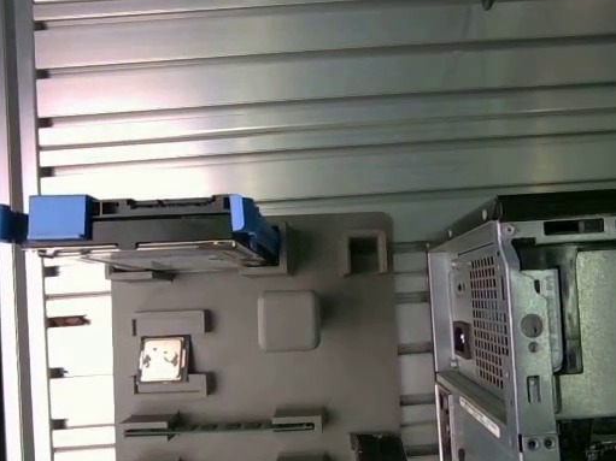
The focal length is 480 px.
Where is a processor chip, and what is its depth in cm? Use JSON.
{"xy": [163, 354], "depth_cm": 35.6}
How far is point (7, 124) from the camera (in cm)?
37.6
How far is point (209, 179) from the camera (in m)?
0.377
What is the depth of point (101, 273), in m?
0.373
